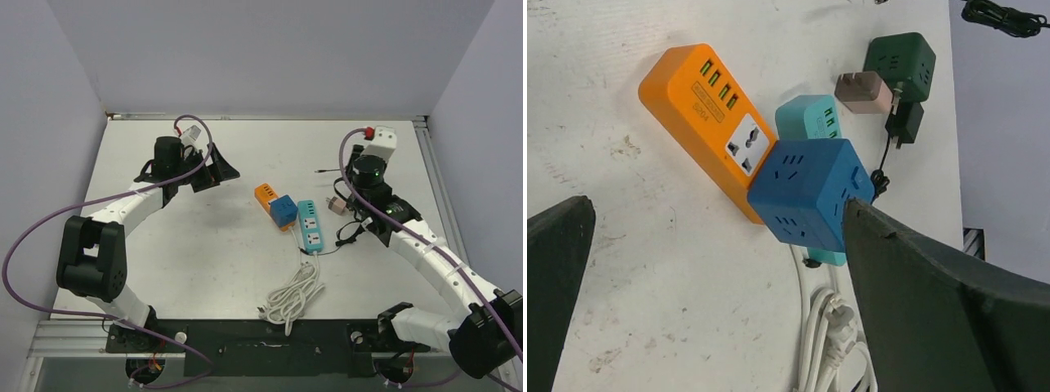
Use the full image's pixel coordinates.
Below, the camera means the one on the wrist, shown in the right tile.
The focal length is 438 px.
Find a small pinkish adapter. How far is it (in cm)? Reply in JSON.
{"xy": [862, 90], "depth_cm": 42.4}
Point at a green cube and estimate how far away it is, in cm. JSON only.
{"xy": [900, 66], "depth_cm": 44.8}
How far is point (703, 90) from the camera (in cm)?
28.1
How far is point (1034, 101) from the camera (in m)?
0.68
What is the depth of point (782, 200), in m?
0.29
